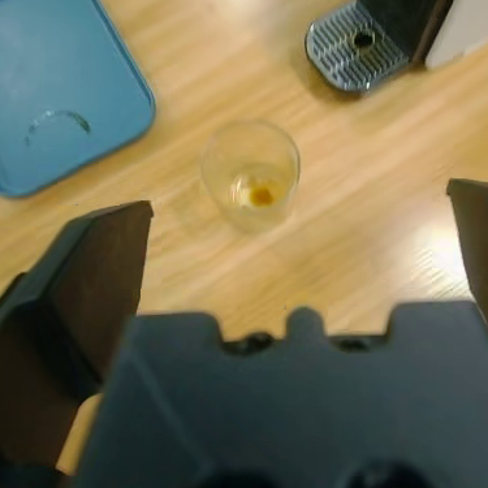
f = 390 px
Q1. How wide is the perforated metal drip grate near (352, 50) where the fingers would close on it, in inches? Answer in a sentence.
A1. The estimated width of the perforated metal drip grate near (352, 50) is 2.7 in.

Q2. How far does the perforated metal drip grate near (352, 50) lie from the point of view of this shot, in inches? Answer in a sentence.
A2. Relative to the camera, the perforated metal drip grate near (352, 50) sits at a depth of 14.1 in.

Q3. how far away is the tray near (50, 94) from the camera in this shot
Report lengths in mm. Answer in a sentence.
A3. The camera sees the tray near (50, 94) at a depth of 374 mm.

